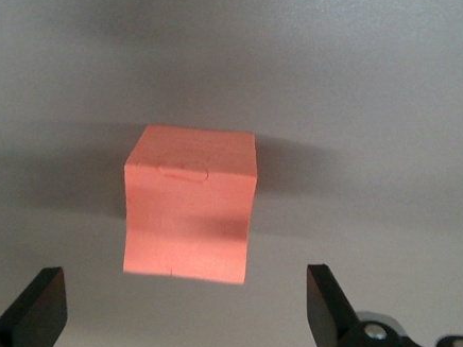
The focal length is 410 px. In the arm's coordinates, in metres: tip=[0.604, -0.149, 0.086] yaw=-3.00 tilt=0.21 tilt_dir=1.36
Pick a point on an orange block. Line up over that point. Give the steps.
Orange block: pixel (188, 177)
Spot straight below the gripper: (195, 227)
Offset right in the image ≈ -0.003 m
Offset up in the image ≈ 0.026 m
Image right, in the arm's axes = (cos(yaw), sin(yaw)) = (cos(-3.00), sin(-3.00)) = (-0.990, -0.141)
Image up, in the arm's axes = (-sin(yaw), cos(yaw)) = (0.141, -0.990)
Move = offset right * image right + offset up * image up = -0.003 * (-0.990, -0.141) + 0.026 * (0.141, -0.990) = (0.007, -0.025) m
Goal = tip + move = (0.604, -0.149) + (0.007, -0.025) = (0.611, -0.174) m
Distance to move = sqrt(0.007^2 + (-0.025)^2) = 0.026 m
Lined up before moving (within 0.02 m)? 0.026 >= 0.02, so no
